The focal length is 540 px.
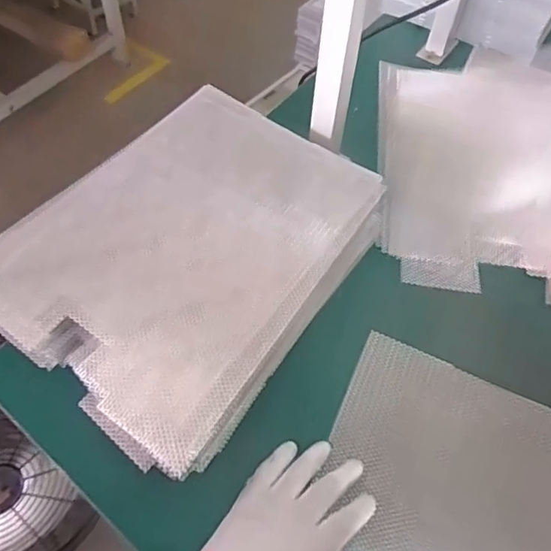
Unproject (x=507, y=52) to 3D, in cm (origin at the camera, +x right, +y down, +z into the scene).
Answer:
(35.6, -34.2, 79.6)

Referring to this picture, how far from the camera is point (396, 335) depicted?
0.587m

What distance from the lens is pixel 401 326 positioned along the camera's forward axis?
0.591 meters

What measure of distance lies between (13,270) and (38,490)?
606 mm

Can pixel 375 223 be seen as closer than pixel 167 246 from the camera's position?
No

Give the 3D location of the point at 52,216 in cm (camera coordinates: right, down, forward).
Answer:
(-22.2, -6.0, 53.1)

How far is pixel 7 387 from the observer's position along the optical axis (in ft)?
1.729

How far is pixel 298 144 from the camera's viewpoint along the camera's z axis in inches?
23.14

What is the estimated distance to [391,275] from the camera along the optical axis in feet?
2.001

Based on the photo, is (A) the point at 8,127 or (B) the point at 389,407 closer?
(B) the point at 389,407

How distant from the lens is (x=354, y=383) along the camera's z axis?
557mm

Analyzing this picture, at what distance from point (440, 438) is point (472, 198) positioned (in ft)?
0.886

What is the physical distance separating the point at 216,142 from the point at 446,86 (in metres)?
0.366

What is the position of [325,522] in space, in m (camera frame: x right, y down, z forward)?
(0.039, 0.194, 0.471)

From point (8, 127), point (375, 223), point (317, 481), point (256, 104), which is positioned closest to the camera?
point (317, 481)

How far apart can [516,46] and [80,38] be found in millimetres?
1369

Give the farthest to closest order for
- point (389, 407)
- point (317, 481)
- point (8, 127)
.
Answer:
point (8, 127) > point (389, 407) > point (317, 481)

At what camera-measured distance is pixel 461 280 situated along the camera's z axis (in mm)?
612

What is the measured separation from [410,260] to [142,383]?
1.061 ft

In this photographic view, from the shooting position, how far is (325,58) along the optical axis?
52.6 centimetres

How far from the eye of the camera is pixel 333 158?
581mm

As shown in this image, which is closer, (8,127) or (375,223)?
(375,223)

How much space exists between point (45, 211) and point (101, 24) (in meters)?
1.569
